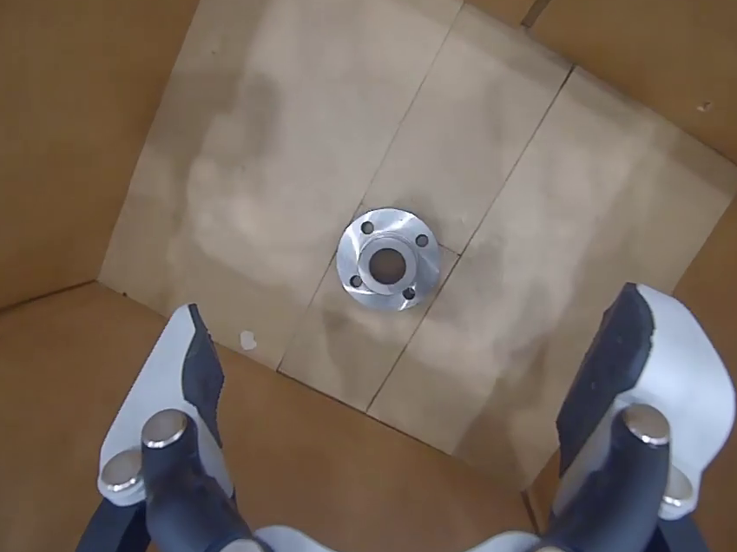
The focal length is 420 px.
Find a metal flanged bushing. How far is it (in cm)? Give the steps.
Pixel: (389, 257)
Endpoints: (336, 259), (439, 259)
Apparent size = 439 - 336 = 103 px
Actual size ≈ 5.5 cm
Distance = focal length · actual size / apparent size = 420 · 5.5 / 103 = 22.4 cm
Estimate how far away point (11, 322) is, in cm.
16.9
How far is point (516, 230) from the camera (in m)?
0.220
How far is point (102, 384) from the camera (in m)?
0.169
